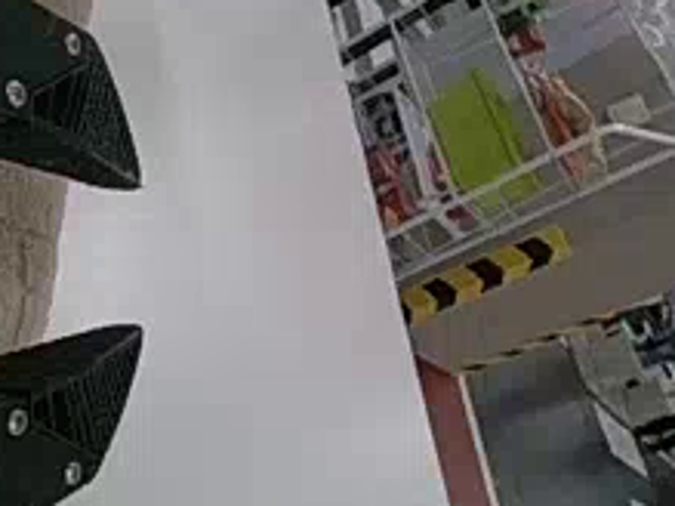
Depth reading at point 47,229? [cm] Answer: It's roughly 26 cm from the lens.
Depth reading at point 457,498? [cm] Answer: It's roughly 277 cm from the lens.
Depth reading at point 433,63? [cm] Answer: It's roughly 228 cm from the lens.
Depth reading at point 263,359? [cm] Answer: It's roughly 38 cm from the lens.
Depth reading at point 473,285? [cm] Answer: It's roughly 245 cm from the lens.
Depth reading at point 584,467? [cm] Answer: It's roughly 494 cm from the lens.
